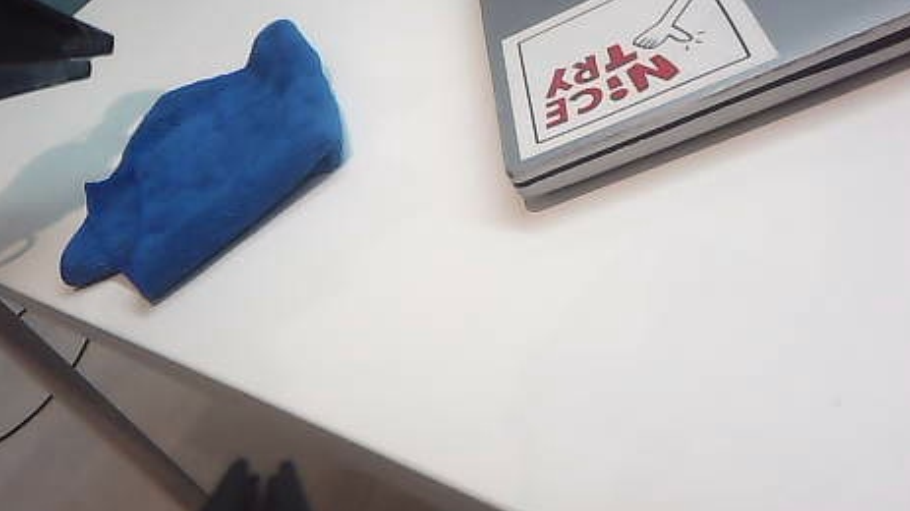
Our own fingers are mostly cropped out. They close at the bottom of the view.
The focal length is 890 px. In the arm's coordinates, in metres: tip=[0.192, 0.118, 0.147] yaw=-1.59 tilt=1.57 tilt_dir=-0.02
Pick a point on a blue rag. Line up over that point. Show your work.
Blue rag: at (223, 146)
Where the gripper would land: below the picture
Offset right in the picture ≈ -0.144 m
Offset up in the picture ≈ 0.362 m
Picture right, in the arm's axes = (cos(yaw), sin(yaw)) = (cos(-1.59), sin(-1.59)) = (-0.019, -1.000)
Picture up, in the arm's axes = (-sin(yaw), cos(yaw)) = (1.000, -0.019)
Move = offset right × picture right + offset up × picture up = -0.144 × (-0.019, -1.000) + 0.362 × (1.000, -0.019) = (0.365, 0.137) m
New position = tip + move = (0.192, 0.118) + (0.365, 0.137) = (0.557, 0.255) m
Length of the move = √(0.365² + 0.137²) = 0.390 m
Lined up already (within 0.02 m)? 0.390 ≥ 0.02, so no
